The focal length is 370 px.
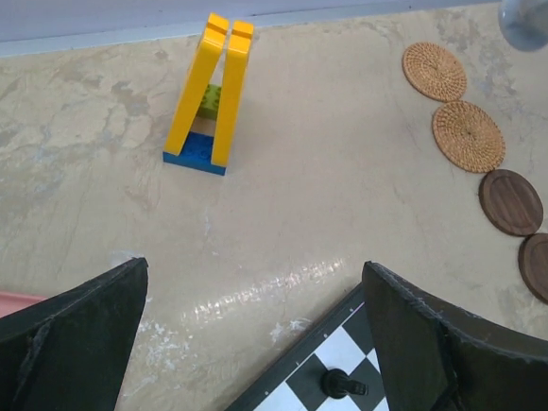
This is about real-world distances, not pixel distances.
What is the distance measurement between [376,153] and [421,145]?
0.069 metres

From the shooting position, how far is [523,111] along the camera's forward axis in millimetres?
533

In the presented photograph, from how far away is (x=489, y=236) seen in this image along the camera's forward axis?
0.439 meters

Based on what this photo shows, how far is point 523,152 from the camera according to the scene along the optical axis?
502mm

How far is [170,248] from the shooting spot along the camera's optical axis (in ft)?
1.143

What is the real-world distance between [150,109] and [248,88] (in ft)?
0.375

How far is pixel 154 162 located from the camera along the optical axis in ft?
1.233

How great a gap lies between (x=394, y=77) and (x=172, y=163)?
0.319 m

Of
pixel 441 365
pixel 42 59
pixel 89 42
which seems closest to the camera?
pixel 441 365

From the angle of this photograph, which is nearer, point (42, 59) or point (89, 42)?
point (42, 59)

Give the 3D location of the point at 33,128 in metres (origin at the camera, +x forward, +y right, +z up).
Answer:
(0.359, -0.237, 0.075)

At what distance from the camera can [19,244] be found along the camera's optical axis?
320mm

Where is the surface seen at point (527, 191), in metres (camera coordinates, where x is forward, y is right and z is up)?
(0.470, 0.327, 0.018)

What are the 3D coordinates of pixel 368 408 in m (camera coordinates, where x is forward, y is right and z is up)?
(0.318, 0.082, -0.177)

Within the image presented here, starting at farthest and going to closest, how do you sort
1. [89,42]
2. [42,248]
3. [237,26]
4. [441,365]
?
[89,42] → [42,248] → [237,26] → [441,365]

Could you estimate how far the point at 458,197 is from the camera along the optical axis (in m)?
0.449

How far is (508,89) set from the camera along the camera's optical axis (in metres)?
0.541

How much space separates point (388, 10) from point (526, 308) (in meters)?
0.446

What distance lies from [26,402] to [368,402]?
1.014 feet

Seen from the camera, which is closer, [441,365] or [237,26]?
[441,365]

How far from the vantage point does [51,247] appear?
0.325m

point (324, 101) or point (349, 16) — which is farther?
point (349, 16)

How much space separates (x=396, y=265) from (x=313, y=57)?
28.0 cm
